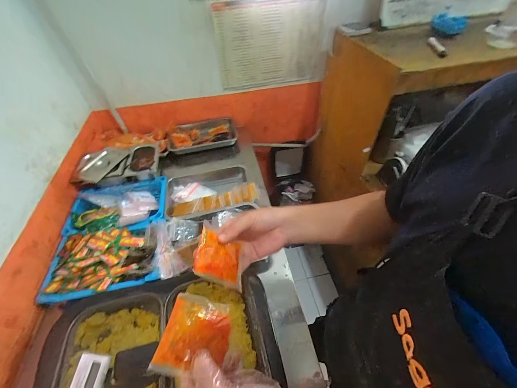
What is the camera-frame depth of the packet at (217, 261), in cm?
35.0
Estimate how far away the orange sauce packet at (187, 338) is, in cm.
28.3
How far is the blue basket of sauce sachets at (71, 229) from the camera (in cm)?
72.3
